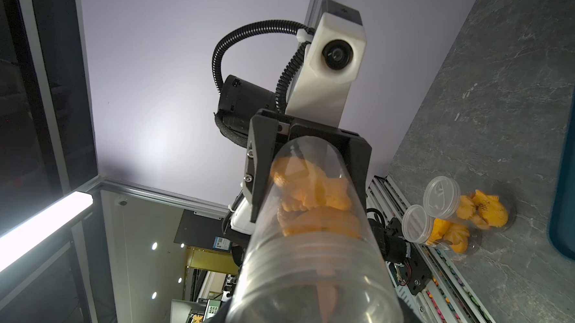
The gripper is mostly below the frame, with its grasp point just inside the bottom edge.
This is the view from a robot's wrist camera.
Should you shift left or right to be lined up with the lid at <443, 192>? Right.
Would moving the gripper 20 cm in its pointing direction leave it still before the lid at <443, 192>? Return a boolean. True
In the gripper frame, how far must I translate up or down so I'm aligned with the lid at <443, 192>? 7.2 cm down.
